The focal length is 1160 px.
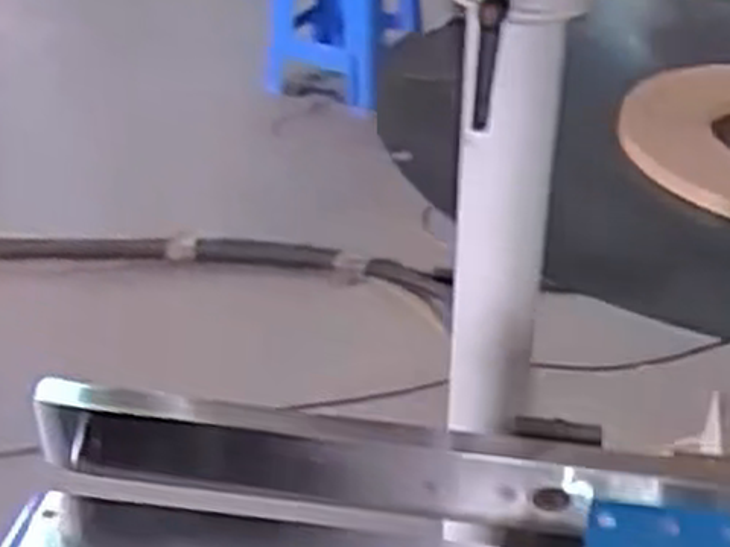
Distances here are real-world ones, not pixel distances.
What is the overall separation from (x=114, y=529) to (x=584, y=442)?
25.8 cm

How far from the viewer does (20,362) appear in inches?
88.41

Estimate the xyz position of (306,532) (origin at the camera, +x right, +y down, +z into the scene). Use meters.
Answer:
(-0.032, 0.142, 0.632)

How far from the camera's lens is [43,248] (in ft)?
7.616

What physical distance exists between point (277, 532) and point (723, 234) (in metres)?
0.490

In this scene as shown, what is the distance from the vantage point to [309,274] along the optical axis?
7.473ft

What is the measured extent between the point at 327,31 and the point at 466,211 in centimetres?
215.9

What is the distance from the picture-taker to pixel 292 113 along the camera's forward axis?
9.612 ft

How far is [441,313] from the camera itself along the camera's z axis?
2.232 m

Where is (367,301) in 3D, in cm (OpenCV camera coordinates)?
(0.7, 5.6, 224.4)

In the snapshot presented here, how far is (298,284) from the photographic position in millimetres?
2275

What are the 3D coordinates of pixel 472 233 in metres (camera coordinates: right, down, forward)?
(0.071, -0.026, 0.765)

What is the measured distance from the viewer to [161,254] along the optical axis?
2325mm

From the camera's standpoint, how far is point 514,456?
23.55 inches

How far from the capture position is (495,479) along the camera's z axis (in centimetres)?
64.6
